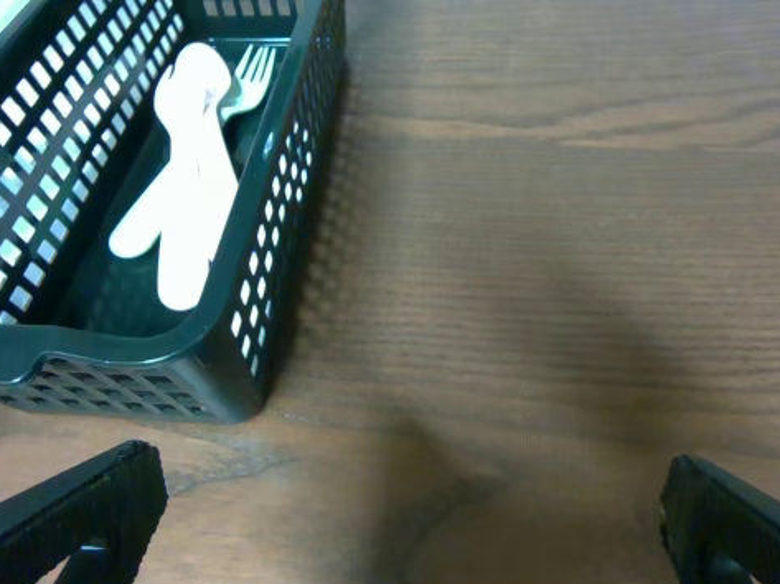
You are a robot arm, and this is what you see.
1. Estimate the left/right move needed to align the gripper with the black basket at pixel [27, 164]. Tell me briefly.
16.2 centimetres left or so.
2. With 20 centimetres more along my pointing direction, would I still be short of the black basket? Write 1 for yes and 0 for no.
0
3. Give the up/down error between the gripper's forward axis and the black basket, measured in the wrist camera view. Tell me briefly.
Just 2.8 centimetres up.
